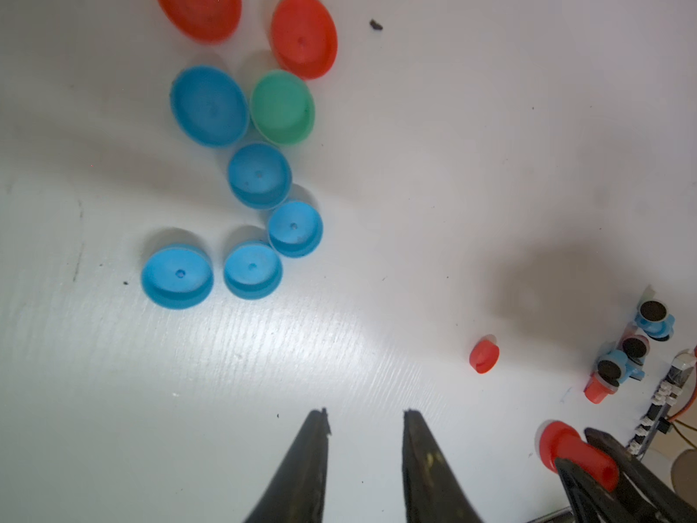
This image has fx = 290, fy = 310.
**Question:** Does the lone small red cap seen at (x=483, y=357) fail to be farther from the lens than the red stamp?
**Answer:** no

**Question:** To avoid crossing, the arm entering from the image's left edge should take which object, the red stamp or the green cap seen at (x=282, y=106)?
**Answer:** the green cap

**Question:** Suppose you list the objects from nearest to farthest relative to the camera. Is the red stamp listed earlier than the lone small red cap seen at (x=483, y=357)?
**Answer:** yes

**Question:** In the camera's image, would moving the green cap seen at (x=282, y=106) straight to the left head it toward the red stamp?
**Answer:** no

